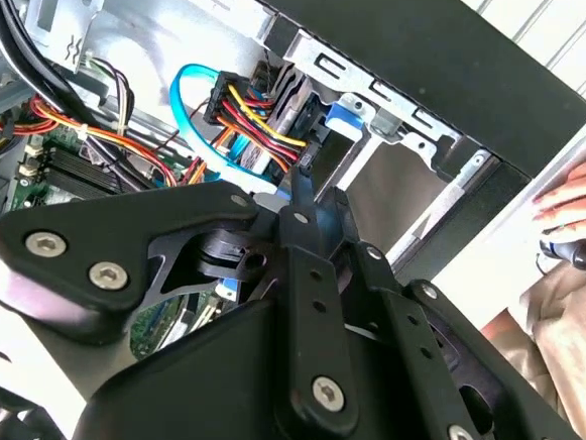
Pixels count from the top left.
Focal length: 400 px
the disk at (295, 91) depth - 8.2 inches
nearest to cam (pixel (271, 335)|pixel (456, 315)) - pixel (271, 335)
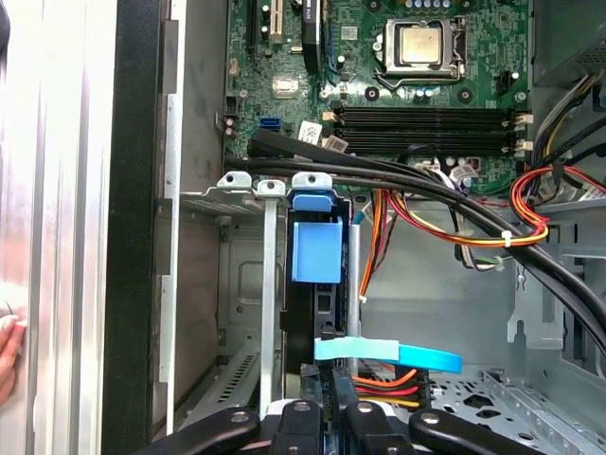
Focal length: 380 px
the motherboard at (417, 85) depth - 11.9 inches
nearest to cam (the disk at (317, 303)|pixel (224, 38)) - the disk at (317, 303)
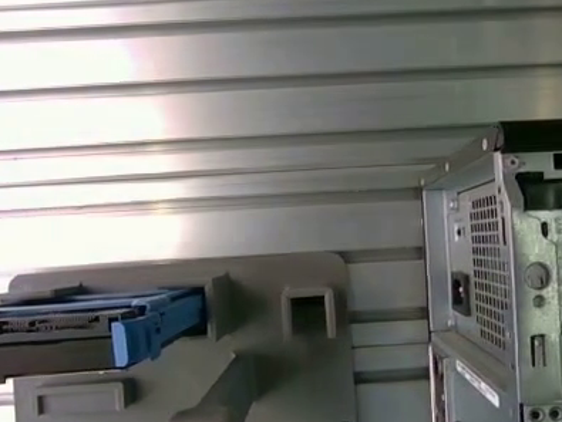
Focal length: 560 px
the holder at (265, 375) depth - 14.2 inches
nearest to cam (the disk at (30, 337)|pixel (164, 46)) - the disk at (30, 337)
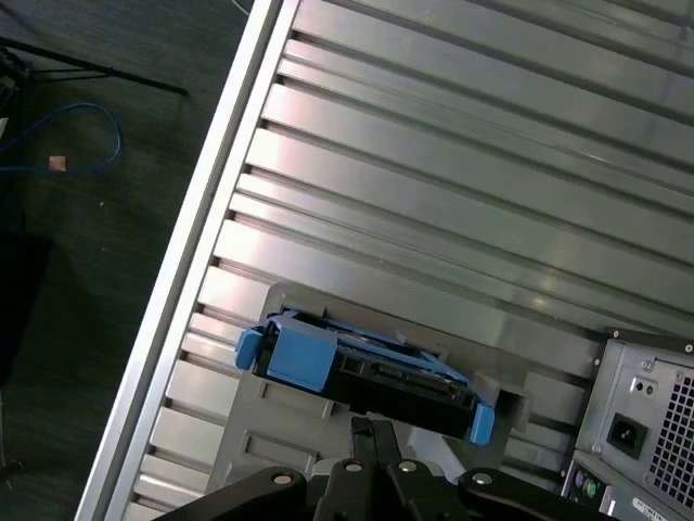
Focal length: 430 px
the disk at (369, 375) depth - 7.6 inches
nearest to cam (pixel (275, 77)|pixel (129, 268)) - pixel (275, 77)
